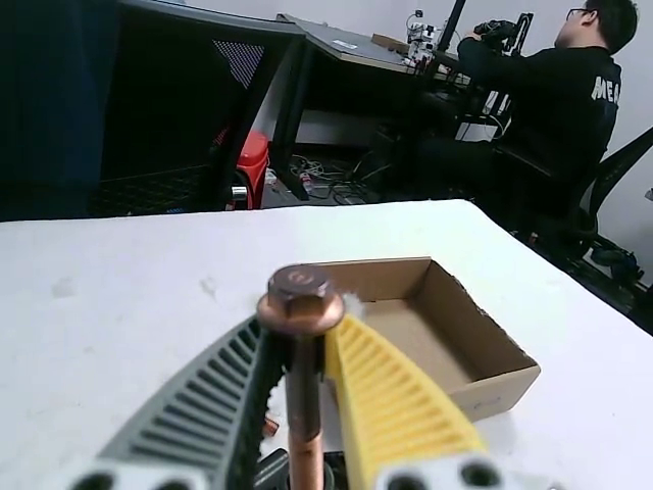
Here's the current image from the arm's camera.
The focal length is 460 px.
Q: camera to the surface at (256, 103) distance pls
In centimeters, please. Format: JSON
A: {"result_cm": 68.2}
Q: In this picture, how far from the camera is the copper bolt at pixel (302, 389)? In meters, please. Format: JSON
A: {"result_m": 0.121}
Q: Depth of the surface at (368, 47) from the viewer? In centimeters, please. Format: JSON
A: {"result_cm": 220.0}
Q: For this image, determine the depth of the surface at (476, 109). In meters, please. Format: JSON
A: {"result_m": 1.959}
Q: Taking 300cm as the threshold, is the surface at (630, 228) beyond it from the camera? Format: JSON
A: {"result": false}
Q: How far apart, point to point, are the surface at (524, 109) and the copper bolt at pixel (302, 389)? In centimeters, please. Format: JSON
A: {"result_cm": 171.8}
